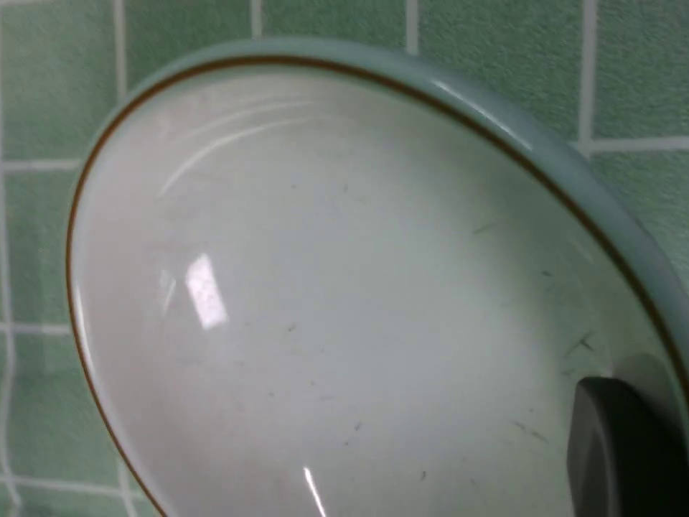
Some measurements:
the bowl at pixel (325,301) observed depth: 136 millimetres
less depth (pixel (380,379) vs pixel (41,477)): Pixel (380,379)
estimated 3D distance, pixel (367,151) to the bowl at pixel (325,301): 34 millimetres
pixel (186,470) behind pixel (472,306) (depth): 27 millimetres
